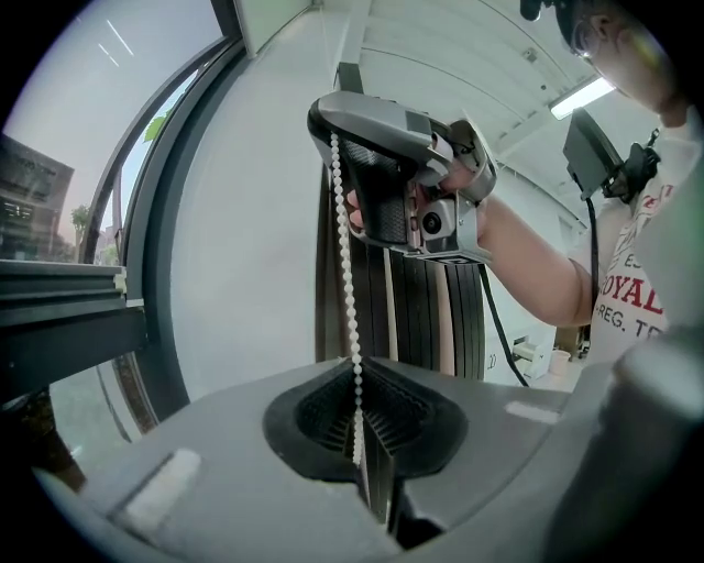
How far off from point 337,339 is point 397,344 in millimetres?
189

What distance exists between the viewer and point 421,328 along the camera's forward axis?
0.409m

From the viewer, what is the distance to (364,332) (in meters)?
0.281

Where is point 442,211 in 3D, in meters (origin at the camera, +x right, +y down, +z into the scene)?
(0.074, -0.055, 0.122)

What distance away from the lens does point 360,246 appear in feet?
0.934

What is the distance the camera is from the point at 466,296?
0.427m

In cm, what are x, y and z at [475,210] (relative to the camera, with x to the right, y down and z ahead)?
(11.2, -6.2, 12.6)

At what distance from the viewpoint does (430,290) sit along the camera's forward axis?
413mm

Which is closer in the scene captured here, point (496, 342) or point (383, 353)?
point (383, 353)

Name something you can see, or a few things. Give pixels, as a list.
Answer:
- white bead chain [347, 253]

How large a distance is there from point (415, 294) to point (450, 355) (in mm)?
231

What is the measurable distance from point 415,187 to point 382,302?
194 millimetres

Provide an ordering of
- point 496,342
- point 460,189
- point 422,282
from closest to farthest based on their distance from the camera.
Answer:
point 460,189 → point 422,282 → point 496,342

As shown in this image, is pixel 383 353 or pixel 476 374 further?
pixel 476 374

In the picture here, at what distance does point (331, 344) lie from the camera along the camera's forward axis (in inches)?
11.36

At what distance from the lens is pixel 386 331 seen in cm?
28.7

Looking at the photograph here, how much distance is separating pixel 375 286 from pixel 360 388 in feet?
0.668

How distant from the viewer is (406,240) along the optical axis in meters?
0.151
